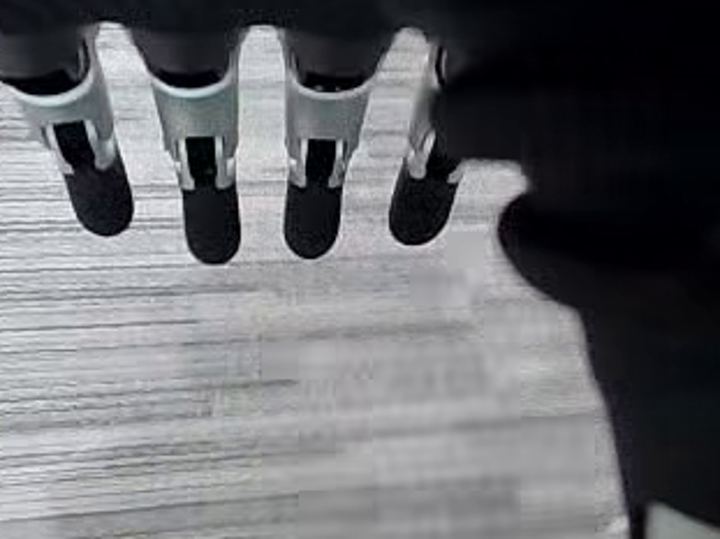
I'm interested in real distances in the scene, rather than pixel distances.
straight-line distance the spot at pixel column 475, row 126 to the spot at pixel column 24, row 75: 68 millimeters
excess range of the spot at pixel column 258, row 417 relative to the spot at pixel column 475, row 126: 533 millimeters
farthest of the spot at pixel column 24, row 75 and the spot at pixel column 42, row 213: the spot at pixel column 42, row 213
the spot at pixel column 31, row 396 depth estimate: 565 millimeters
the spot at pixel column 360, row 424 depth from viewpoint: 628 millimeters
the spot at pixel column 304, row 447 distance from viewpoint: 606 millimeters
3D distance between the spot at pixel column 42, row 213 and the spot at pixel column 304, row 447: 322 millimeters
